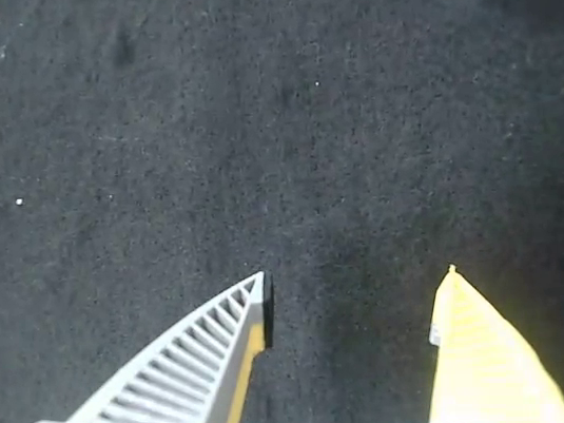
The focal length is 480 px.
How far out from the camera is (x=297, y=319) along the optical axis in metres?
0.143

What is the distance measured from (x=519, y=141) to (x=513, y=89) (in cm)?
1.5

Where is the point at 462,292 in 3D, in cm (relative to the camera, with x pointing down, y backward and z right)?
(1.8, -10.7, 4.0)

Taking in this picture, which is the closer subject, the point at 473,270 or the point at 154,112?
the point at 473,270

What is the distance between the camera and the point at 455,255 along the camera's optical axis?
0.133 meters

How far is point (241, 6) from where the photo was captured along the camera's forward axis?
15.2 centimetres

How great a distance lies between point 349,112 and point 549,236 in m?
0.065

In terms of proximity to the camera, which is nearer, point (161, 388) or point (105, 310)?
point (161, 388)

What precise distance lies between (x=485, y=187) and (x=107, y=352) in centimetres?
12.7

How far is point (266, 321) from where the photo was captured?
0.371ft

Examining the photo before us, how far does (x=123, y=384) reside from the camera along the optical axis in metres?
0.087

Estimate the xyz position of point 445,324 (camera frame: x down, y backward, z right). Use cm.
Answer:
(2.3, -9.9, 3.4)

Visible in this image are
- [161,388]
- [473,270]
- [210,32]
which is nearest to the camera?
[161,388]

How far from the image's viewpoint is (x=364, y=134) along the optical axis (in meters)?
0.141

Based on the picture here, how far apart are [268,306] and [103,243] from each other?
2.92 inches

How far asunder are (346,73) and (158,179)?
6.8 centimetres

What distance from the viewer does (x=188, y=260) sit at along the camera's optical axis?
15.2 centimetres

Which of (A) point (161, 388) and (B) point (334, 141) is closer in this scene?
(A) point (161, 388)

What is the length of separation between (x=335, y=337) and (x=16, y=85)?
13.9cm

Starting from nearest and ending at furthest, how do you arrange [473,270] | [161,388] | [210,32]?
[161,388]
[473,270]
[210,32]

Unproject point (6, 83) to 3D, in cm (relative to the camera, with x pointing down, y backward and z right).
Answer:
(-4.5, -17.2, -9.7)

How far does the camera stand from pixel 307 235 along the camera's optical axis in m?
0.143

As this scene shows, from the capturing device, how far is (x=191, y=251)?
0.152 m
